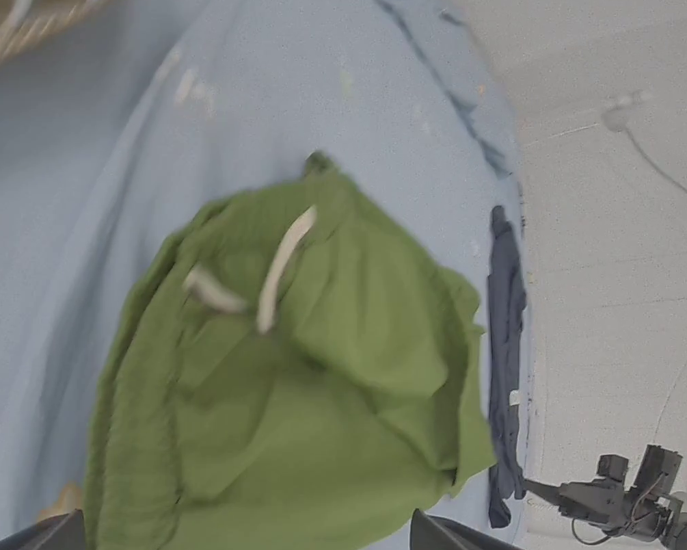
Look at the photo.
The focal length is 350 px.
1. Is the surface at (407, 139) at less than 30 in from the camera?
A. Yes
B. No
A
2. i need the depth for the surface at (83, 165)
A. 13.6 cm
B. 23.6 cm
A
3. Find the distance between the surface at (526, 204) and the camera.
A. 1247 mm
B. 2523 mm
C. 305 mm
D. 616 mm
A
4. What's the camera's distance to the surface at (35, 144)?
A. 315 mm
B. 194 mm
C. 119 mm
C
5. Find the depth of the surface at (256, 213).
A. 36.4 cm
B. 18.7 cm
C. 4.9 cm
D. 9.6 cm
B
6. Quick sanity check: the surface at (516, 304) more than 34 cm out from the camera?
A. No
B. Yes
B
